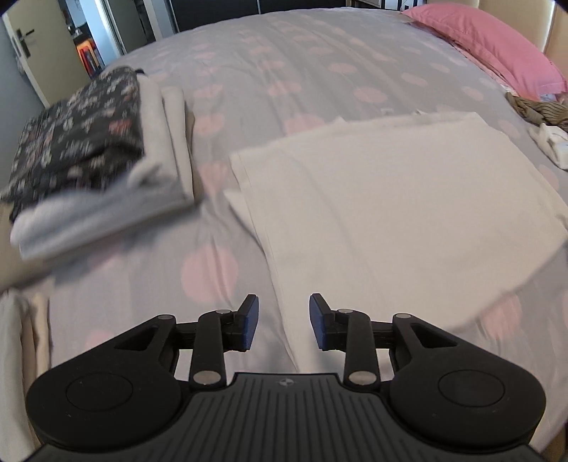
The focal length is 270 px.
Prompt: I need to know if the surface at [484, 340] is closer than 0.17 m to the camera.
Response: No

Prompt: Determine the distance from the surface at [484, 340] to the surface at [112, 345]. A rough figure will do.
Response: About 0.33 m

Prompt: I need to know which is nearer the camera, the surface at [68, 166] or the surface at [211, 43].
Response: The surface at [68, 166]

